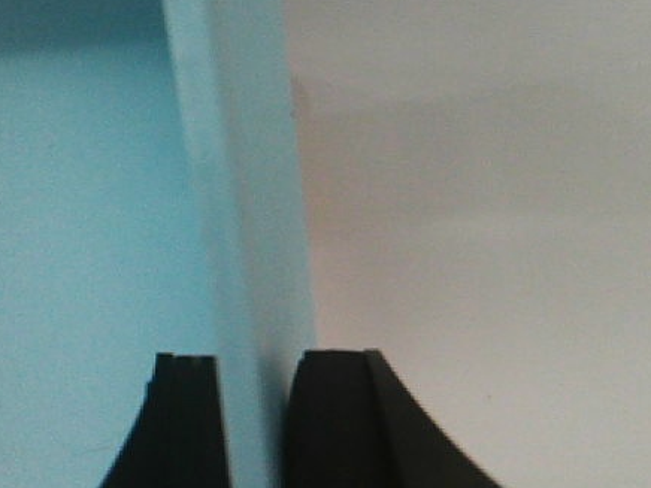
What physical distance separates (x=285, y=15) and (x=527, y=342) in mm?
159

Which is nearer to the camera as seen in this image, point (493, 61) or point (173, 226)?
point (173, 226)

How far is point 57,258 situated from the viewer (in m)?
0.185

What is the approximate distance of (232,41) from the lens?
10.0 centimetres

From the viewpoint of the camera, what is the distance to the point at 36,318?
7.40 inches

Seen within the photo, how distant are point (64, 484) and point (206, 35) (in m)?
0.160

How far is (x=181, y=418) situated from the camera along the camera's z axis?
0.092m

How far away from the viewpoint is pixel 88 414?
0.194 m

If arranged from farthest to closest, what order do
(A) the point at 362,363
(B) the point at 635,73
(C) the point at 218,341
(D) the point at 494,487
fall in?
(B) the point at 635,73 > (C) the point at 218,341 > (A) the point at 362,363 > (D) the point at 494,487

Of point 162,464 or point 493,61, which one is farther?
point 493,61

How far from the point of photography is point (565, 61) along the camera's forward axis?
27.3 cm

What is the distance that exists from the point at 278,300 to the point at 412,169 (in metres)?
0.172

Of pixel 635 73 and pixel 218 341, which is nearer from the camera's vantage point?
pixel 218 341

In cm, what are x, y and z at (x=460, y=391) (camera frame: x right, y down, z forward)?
(5.5, 6.0, 31.0)

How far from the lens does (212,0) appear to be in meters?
0.086

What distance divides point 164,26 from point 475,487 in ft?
0.450

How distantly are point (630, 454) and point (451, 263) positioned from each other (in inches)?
4.07

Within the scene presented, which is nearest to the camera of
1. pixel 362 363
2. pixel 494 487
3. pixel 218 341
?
pixel 494 487

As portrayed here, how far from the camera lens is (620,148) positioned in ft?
0.917

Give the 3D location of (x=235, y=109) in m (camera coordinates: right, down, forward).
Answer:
(-0.012, -0.017, 0.094)

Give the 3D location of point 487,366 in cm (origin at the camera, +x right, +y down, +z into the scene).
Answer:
(6.5, 4.9, 30.7)

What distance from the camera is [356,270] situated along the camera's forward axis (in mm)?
294

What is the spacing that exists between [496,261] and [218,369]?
21.3cm
